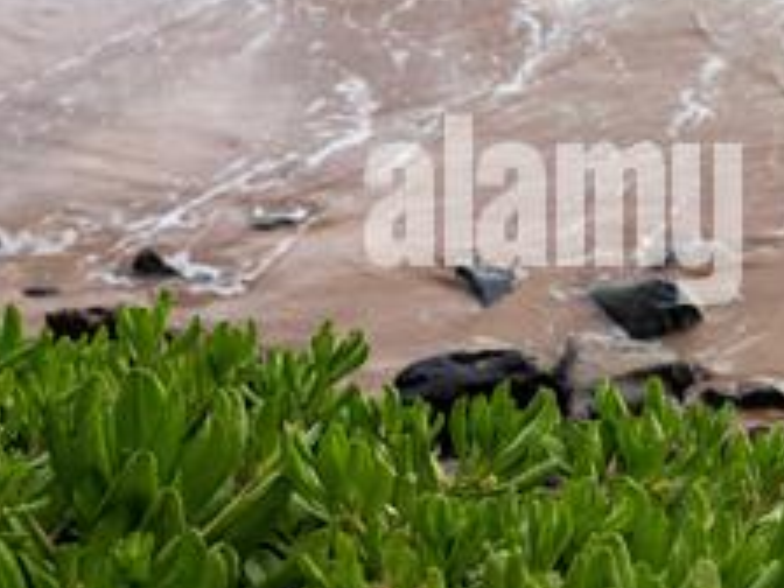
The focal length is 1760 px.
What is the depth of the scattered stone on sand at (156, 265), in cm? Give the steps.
Edge pixels: (131, 268), (180, 272)
Real size ≈ 18.8 cm
Size in pixels = √((180 - 131)² + (272 - 268)²) = 49 px
Depth = focal length × real size / size in pixels = 1760 × 18.8 / 49 = 675.3 cm
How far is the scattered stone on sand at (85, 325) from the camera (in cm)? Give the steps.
Edge pixels: (44, 325), (116, 321)
Real size ≈ 24.0 cm
Size in pixels = √((116 - 44)² + (325 - 321)²) = 72 px
Depth = focal length × real size / size in pixels = 1760 × 24.0 / 72 = 586.7 cm
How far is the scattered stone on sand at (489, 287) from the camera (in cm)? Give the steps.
Edge pixels: (453, 271), (518, 280)
Real size ≈ 24.1 cm
Size in pixels = √((518 - 453)² + (280 - 271)²) = 66 px
Depth = focal length × real size / size in pixels = 1760 × 24.1 / 66 = 642.7 cm
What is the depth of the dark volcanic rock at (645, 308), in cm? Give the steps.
Edge pixels: (589, 293), (702, 317)
Real size ≈ 40.3 cm
Size in pixels = √((702 - 589)² + (317 - 293)²) = 116 px
Depth = focal length × real size / size in pixels = 1760 × 40.3 / 116 = 611.4 cm
